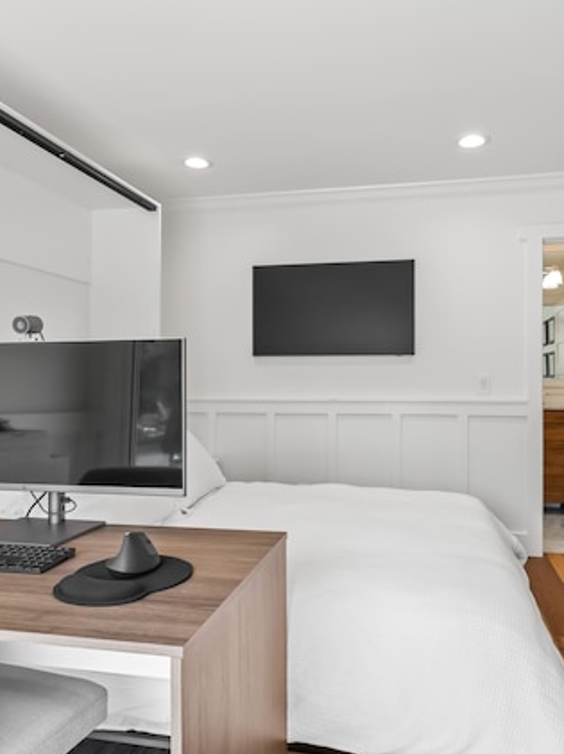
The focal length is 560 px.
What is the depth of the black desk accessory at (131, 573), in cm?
105.2
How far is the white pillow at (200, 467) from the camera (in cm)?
258.3
